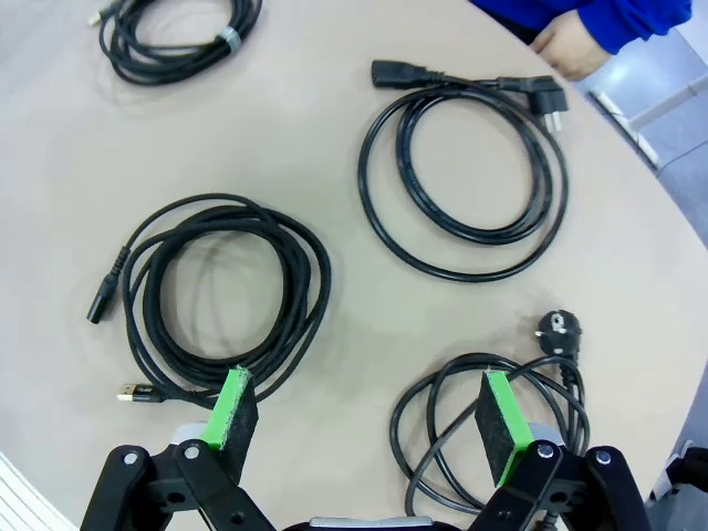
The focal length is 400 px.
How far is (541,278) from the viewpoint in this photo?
11.93 inches

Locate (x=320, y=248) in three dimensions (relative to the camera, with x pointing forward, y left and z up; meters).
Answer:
(0.258, 0.023, 0.016)

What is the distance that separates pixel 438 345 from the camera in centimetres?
28.2

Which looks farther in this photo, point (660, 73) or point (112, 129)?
point (660, 73)

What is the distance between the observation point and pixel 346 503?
257 millimetres

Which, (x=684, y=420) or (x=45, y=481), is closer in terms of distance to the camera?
(x=45, y=481)

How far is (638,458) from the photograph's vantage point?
0.30 m

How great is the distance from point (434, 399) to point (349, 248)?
0.399 feet

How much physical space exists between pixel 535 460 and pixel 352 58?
12.38 inches

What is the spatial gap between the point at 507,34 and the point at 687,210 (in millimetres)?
1905

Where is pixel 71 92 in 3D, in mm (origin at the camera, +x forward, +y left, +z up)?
(257, 245, 155)

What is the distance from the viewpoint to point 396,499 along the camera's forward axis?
10.35 inches

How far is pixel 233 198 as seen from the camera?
25.2cm

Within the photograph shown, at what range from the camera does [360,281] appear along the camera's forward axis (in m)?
0.28

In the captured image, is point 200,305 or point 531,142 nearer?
point 200,305

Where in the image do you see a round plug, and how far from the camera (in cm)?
[560,333], 27.4 cm

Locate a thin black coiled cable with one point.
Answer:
(297, 283)

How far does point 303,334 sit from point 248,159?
13.1cm

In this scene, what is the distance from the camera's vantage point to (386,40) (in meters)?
0.31
